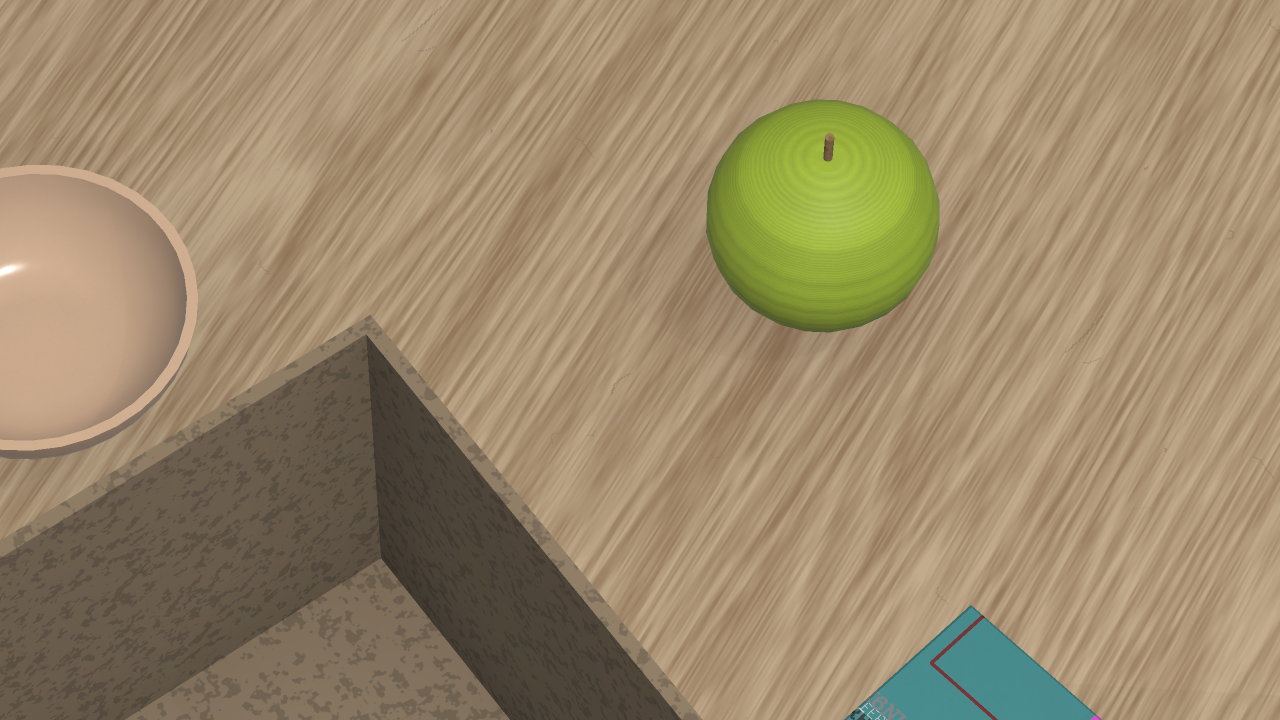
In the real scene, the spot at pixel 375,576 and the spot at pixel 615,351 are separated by 0.3ft, point to point.
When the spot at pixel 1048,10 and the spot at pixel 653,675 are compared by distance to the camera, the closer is the spot at pixel 653,675.
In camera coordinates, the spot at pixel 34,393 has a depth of 4.3ft.
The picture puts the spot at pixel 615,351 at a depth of 4.3ft.
